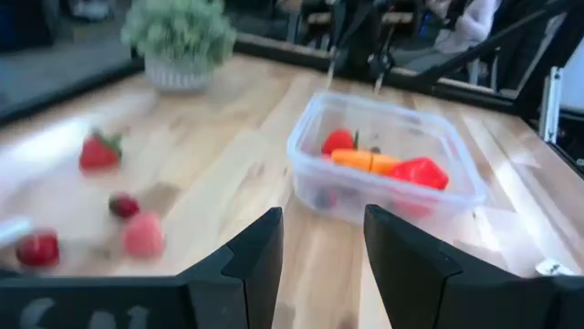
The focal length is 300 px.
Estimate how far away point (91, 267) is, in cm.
20.6
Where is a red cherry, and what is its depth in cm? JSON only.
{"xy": [37, 246], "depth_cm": 19.4}
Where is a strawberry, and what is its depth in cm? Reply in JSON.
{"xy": [102, 151], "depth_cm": 28.2}
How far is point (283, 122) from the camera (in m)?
0.440
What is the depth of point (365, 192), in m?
0.246
